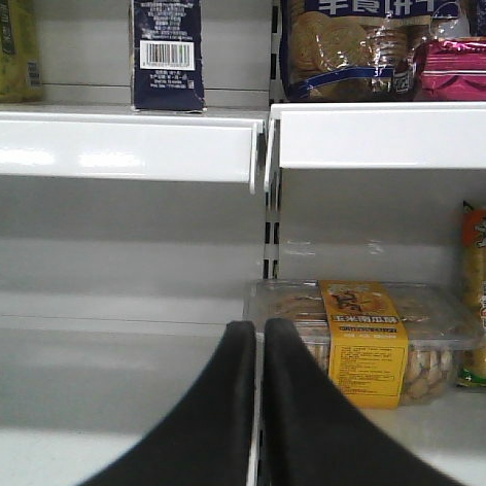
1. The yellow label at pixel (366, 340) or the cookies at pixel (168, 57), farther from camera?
yellow label
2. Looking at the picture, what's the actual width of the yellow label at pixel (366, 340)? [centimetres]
7.4
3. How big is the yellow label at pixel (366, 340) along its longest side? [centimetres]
14.1
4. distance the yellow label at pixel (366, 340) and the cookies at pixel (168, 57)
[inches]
12.4
